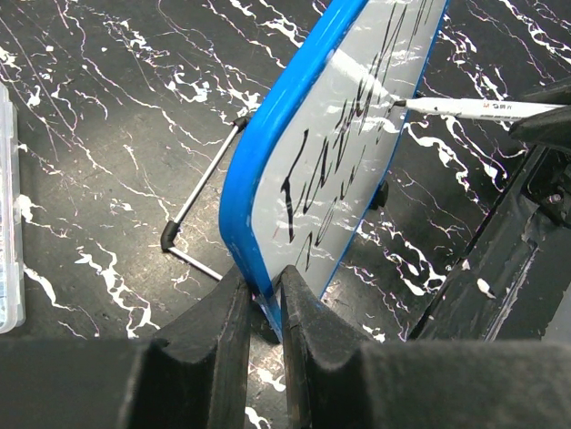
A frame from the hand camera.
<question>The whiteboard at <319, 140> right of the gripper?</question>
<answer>Yes.</answer>
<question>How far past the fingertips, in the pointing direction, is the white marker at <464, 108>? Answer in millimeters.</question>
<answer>101</answer>
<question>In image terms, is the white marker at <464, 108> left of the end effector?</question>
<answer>No.</answer>
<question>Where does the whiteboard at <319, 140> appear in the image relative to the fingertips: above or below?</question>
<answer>Above.</answer>
